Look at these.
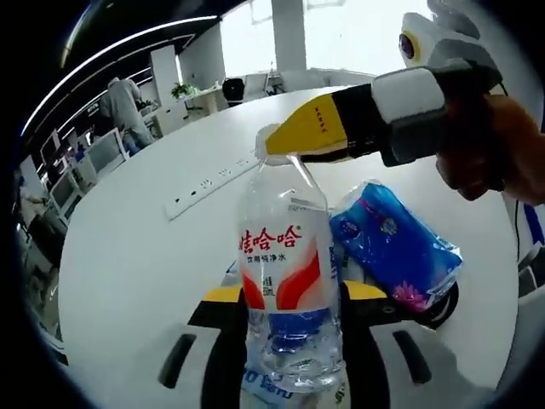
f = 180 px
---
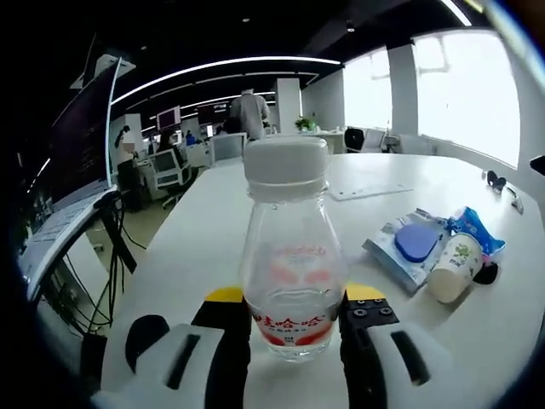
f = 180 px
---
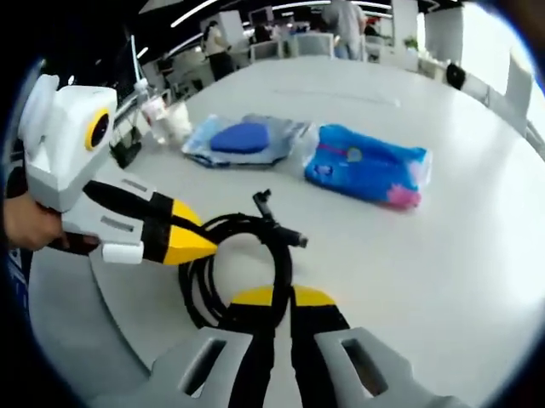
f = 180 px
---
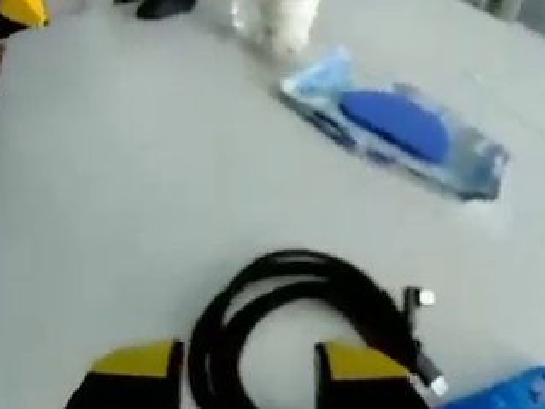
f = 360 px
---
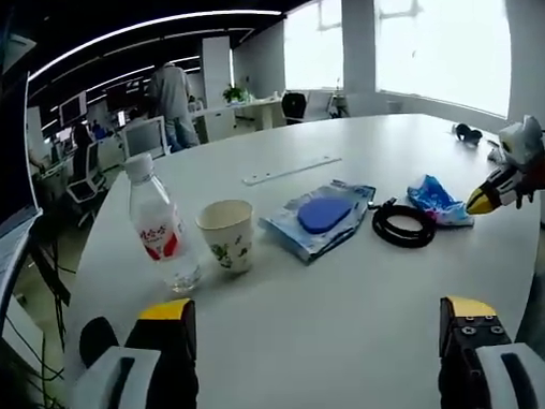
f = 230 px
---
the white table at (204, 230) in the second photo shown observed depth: 34.4 cm
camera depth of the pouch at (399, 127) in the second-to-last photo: 30.0 cm
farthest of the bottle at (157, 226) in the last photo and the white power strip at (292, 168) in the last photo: the white power strip
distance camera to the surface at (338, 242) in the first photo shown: 18.1 cm
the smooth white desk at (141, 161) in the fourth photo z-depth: 25.8 cm
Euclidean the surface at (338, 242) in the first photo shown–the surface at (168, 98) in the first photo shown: 553.0 cm
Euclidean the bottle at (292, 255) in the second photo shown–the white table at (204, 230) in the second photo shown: 33.0 cm
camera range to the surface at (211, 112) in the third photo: 40.0 cm
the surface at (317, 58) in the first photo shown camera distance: 182.5 cm
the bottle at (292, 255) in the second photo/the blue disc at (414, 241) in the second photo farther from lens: the blue disc
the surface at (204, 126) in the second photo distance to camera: 275.6 cm
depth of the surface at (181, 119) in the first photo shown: 223.0 cm
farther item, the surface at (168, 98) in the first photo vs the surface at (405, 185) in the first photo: the surface at (168, 98) in the first photo
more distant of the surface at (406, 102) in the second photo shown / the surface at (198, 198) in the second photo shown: the surface at (406, 102) in the second photo shown
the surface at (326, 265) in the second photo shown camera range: 7.0 cm
